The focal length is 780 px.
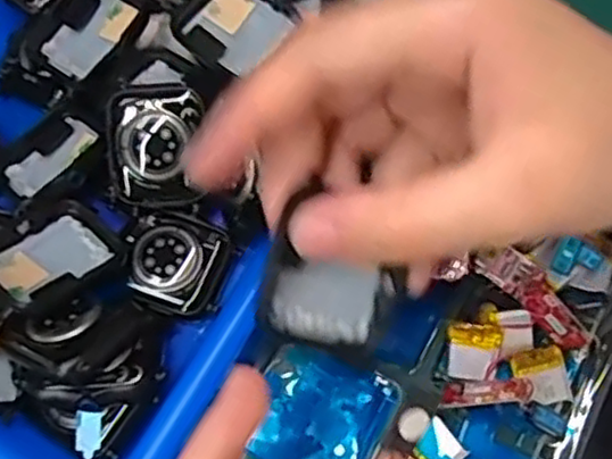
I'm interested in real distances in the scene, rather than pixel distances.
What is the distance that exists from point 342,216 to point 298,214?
0.012 meters

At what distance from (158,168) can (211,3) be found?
7.0cm

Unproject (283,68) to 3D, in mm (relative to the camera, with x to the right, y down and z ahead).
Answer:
(-5, -38, 186)

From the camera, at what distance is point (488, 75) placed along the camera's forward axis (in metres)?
0.183

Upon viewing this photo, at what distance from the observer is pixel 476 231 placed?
186 mm

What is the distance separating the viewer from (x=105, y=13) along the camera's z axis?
0.307 metres

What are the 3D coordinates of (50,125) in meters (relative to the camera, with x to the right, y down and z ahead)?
(-0.097, -0.039, 0.303)

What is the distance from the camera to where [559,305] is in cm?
26.0

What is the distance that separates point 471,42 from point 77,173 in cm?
15.4

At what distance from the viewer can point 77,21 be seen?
0.308m

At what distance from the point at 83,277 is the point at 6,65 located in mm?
101

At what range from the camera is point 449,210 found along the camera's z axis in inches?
7.30

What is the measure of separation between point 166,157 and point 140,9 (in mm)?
67

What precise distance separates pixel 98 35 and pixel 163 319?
115 millimetres

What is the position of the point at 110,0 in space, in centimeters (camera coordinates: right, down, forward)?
(-7.5, -8.8, 30.7)

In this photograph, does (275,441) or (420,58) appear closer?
(420,58)

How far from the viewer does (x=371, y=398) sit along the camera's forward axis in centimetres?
27.3

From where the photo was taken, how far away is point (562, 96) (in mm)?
183

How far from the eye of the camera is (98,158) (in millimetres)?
281
